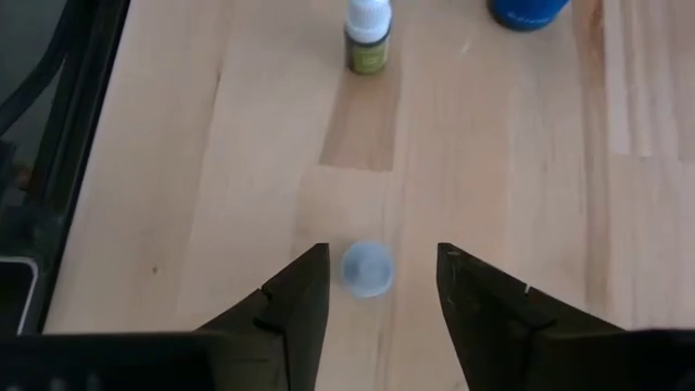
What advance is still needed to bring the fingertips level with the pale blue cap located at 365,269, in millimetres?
Roughly 21 mm ahead of the tips.
